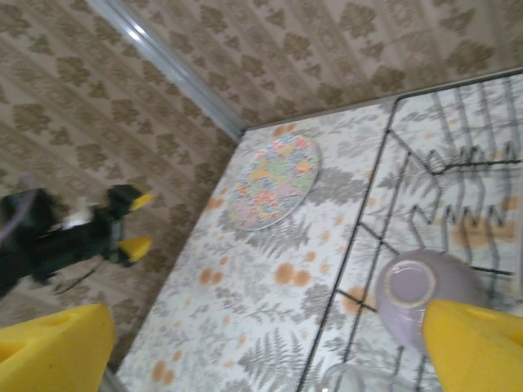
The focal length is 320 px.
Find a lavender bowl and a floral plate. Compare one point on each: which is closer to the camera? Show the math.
Lavender bowl: pixel (418, 277), depth ≈ 32.0 cm
Floral plate: pixel (274, 181), depth ≈ 71.6 cm
Depths: 32.0 < 71.6
Answer: lavender bowl
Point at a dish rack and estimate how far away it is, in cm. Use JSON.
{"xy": [449, 192], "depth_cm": 44.6}
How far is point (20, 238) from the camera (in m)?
0.438
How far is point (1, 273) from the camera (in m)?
0.401
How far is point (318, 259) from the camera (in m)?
0.528
